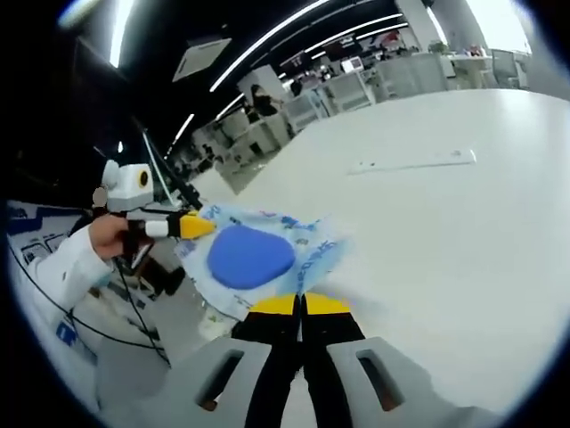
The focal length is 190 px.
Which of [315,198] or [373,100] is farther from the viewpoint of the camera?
[373,100]

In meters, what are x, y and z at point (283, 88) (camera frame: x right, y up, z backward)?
(-0.332, 3.512, -4.747)

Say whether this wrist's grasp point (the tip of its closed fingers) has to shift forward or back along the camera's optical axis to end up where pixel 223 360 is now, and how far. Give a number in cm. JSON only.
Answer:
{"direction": "back", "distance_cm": 8.4}

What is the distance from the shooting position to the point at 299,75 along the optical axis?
2.80 metres

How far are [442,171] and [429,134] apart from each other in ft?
0.57

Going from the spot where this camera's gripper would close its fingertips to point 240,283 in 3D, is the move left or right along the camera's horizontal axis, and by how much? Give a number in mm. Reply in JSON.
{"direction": "left", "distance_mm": 62}

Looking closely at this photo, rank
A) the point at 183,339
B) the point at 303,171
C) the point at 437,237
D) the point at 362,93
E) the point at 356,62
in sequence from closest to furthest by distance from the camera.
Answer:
1. the point at 437,237
2. the point at 183,339
3. the point at 303,171
4. the point at 362,93
5. the point at 356,62

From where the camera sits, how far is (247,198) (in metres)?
0.64

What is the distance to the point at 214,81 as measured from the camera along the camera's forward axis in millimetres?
3845

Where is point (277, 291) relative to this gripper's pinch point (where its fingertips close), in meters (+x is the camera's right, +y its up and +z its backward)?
(-0.026, -0.016, -0.024)

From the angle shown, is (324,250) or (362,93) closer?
(324,250)

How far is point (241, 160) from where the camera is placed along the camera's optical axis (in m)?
4.80

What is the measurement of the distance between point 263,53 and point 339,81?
359.9 cm

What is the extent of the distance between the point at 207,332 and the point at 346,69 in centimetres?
357.9

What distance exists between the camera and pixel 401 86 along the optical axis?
6.313ft

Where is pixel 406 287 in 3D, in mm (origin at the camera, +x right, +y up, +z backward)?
(128, -91, -176)

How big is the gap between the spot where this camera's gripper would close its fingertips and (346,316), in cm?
5.6

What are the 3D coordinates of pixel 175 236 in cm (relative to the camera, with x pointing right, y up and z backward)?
(-15.4, -3.7, -20.8)

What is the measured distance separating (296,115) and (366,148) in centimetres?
261.3

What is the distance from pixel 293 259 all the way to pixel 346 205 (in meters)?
0.21

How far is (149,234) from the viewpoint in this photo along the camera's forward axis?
0.19 metres

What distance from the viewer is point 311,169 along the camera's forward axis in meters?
0.54

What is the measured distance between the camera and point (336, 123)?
79.9 centimetres

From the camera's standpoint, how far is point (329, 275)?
249 mm

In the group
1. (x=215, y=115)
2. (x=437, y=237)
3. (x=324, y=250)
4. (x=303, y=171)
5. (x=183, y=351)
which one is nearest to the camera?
(x=324, y=250)

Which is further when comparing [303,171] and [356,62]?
[356,62]

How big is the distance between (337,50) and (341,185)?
321.8 centimetres
